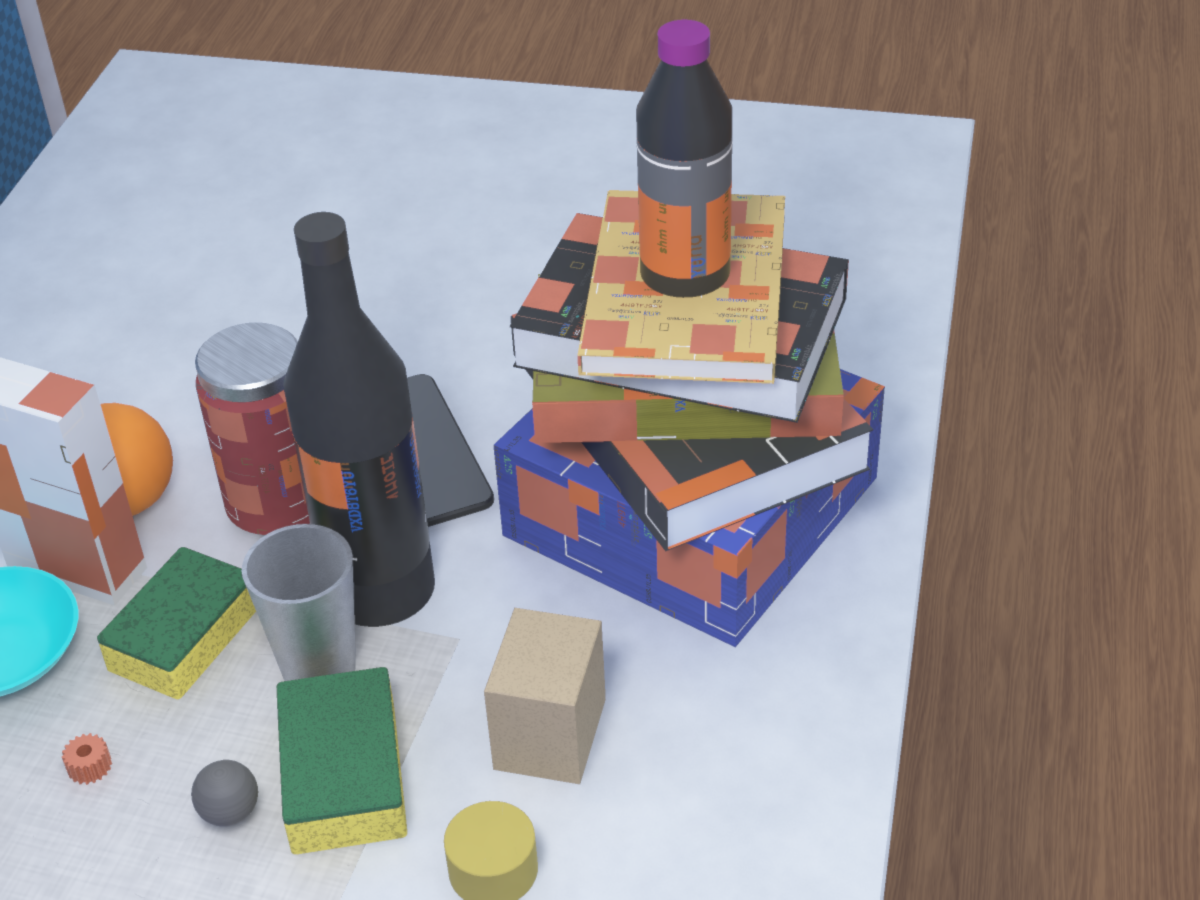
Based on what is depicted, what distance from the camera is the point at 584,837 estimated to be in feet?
3.671

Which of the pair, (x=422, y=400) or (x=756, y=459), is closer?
(x=756, y=459)

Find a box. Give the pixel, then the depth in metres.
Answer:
(546, 695), 1.102 metres

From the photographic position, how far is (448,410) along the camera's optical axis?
1398mm

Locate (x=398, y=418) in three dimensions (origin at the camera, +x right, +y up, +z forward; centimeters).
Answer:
(-12.4, 1.9, 114.9)

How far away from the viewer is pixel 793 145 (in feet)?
5.441

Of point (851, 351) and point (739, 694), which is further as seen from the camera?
point (851, 351)

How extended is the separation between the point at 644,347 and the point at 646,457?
0.084 m

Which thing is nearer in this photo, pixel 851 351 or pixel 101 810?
pixel 101 810

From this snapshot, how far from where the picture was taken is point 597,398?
3.853ft

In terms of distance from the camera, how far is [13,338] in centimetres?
149.4

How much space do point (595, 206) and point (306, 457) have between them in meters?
0.521

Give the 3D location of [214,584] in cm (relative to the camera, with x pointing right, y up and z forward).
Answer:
(-25.6, -8.9, 123.7)

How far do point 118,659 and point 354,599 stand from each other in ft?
0.513

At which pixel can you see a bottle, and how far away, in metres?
[684,168], 1.100 metres

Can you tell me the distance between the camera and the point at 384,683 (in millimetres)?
1165

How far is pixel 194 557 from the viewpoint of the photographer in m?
1.257

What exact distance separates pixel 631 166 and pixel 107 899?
0.814 meters

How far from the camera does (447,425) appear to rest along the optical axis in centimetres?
138.6
